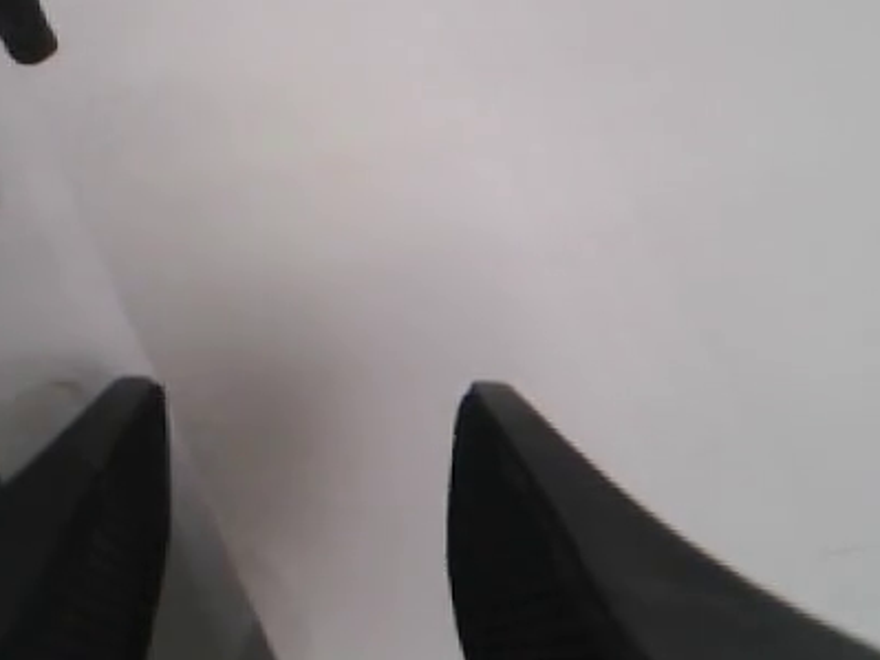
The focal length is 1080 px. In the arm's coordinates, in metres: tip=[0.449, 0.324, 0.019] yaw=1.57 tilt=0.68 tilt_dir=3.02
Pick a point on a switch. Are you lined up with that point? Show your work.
Switch: pixel (29, 427)
Where the gripper would land if lowered straight down: (273, 529)
Error right in the picture ≈ -0.032 m
Error up in the picture ≈ 0.010 m
Picture right, in the arm's axes = (cos(yaw), sin(yaw)) = (cos(1.57), sin(1.57)) = (0.001, 1.000)
Picture up, in the arm's axes = (-sin(yaw), cos(yaw)) = (-1.000, 0.001)
Move = error right × picture right + error up × picture up = -0.032 × (0.001, 1.000) + 0.010 × (-1.000, 0.001) = (-0.010, -0.032) m
Target = tip + move = (0.449, 0.324) + (-0.010, -0.032) = (0.439, 0.292) m
Distance to move = √((-0.010)² + (-0.032)²) = 0.034 m
Lined up (within 0.02 m)? 0.034 ≥ 0.02, so no
